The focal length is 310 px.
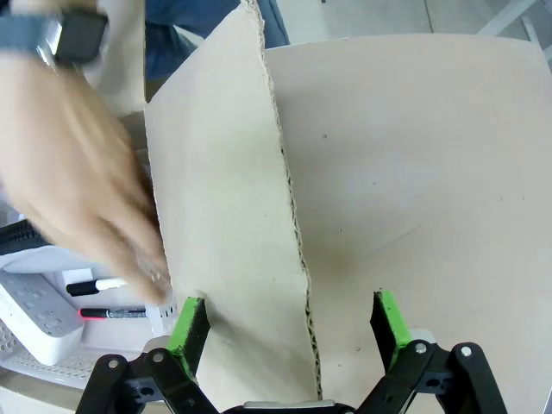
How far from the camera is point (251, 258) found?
0.117m

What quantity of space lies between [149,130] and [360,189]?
0.605ft

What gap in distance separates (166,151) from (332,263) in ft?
0.601

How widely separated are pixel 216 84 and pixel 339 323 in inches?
9.56

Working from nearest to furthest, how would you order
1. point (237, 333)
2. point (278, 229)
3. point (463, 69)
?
point (278, 229), point (237, 333), point (463, 69)

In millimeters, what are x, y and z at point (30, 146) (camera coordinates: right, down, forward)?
(-133, -37, 129)

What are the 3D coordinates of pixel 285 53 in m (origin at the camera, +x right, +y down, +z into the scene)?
(0.008, -0.154, 0.272)

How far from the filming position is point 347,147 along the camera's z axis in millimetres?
272

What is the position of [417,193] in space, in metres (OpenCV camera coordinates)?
(0.130, -0.019, 0.268)

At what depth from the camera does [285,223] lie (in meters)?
0.104

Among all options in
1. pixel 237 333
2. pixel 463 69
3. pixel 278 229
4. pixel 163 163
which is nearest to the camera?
pixel 278 229

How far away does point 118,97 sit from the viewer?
0.192 m

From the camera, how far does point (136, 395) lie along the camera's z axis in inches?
3.49

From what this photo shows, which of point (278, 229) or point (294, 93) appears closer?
point (278, 229)

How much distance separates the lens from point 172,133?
0.488ft

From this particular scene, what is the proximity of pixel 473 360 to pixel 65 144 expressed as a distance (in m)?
0.211

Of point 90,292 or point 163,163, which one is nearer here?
point 163,163

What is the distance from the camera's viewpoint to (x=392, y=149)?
0.878ft

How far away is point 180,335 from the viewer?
0.111 m

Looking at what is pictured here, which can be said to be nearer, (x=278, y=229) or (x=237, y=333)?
(x=278, y=229)

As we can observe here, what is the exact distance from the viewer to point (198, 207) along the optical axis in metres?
0.138

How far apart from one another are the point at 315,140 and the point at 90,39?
0.201 metres

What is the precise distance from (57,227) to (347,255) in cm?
23.3
